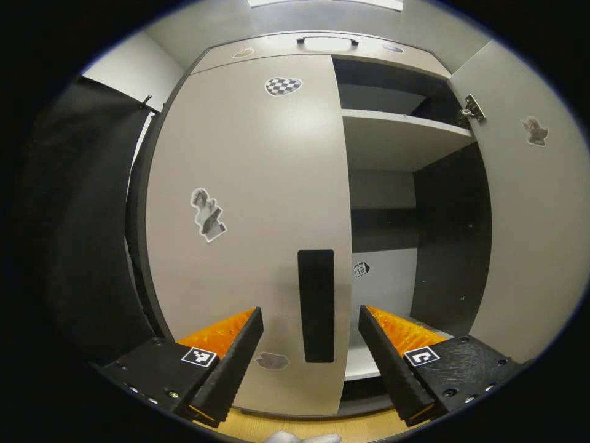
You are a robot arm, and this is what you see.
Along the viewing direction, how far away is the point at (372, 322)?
10.8 centimetres
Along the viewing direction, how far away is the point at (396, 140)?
27.8 centimetres
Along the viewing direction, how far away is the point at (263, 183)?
20.5 centimetres
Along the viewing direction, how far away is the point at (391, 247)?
46.4 centimetres
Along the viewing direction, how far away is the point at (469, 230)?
25.1 centimetres
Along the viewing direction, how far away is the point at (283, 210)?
20.3 centimetres
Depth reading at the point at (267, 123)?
20.7 centimetres
